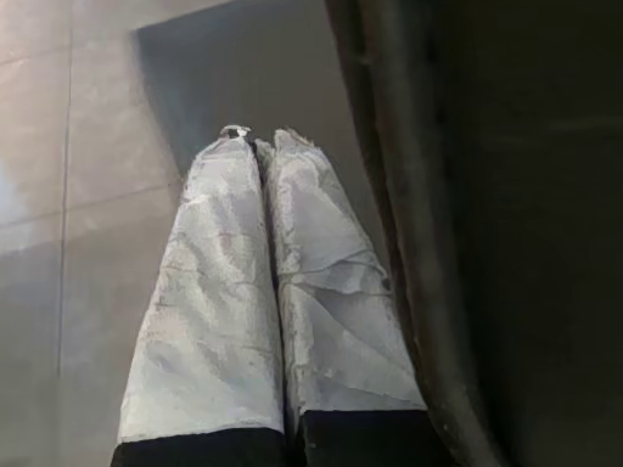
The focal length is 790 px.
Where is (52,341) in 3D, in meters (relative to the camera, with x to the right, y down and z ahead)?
(-0.362, 0.150, 1.074)

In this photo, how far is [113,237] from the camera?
1217 mm

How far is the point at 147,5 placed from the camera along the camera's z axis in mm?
1772

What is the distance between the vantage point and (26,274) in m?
1.184

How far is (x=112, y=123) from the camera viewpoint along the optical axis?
1.450 meters

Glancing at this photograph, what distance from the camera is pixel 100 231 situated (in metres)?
1.230

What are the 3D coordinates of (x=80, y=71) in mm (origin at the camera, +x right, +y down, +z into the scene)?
(-490, -348, 1619)

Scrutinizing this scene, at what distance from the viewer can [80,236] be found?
1.227 meters

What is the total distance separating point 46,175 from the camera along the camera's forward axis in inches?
53.72

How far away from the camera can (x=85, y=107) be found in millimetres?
1509

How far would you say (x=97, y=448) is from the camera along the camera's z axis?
3.073 feet
